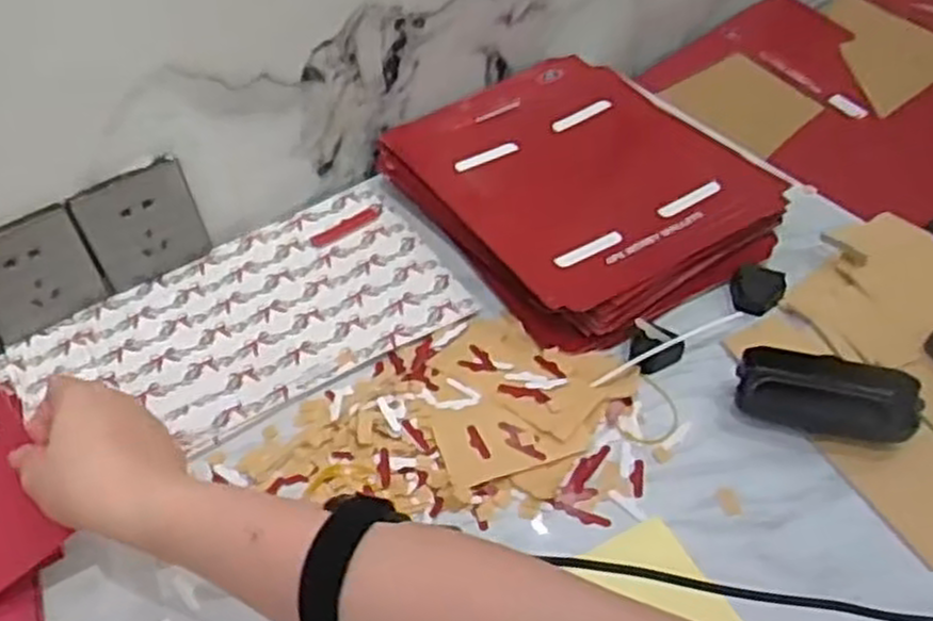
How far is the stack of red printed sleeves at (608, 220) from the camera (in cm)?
68.9
